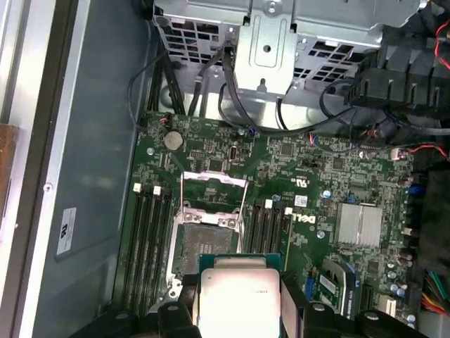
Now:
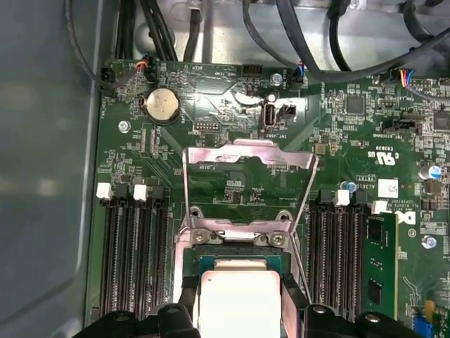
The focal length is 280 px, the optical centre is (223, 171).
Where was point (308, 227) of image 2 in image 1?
[250, 218]
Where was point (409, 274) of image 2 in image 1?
[307, 252]
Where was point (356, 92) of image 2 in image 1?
[288, 142]
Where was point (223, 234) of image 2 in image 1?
[201, 218]
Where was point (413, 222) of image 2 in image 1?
[313, 222]
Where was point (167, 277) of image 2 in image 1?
[167, 239]
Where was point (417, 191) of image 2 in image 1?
[318, 204]
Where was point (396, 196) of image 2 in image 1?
[305, 205]
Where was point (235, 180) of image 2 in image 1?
[211, 188]
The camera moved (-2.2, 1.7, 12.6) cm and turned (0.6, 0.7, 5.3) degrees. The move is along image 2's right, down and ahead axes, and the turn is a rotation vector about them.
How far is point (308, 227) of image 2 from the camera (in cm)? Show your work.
Same point in image 1: (250, 218)
Lens distortion: small
With the camera's turn undone = (250, 218) rotated by (-0.6, -0.7, -5.3) degrees = (251, 218)
Disparity in x = 251 - 308 = -57 px
Pixels from centre = 251 - 223 = 28 px
Depth = (focal length * move right - pixels from centre * move ahead) / disparity = (280 * (-2.2) - 28 * 12.6) / (-57) = (-616 - 352.8) / (-57) = -968.8 / (-57) = 17.0 cm
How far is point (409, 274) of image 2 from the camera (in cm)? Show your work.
Same point in image 1: (307, 252)
Lens distortion: small
With the camera's turn undone = (307, 252) rotated by (-0.6, -0.7, -5.3) degrees = (311, 247)
Disparity in x = 311 - 409 = -98 px
Pixels from centre = 311 - 223 = 88 px
Depth = (focal length * move right - pixels from centre * move ahead) / disparity = (280 * (-2.2) - 88 * 12.6) / (-98) = (-616 - 1108.8) / (-98) = -1724.8 / (-98) = 17.6 cm
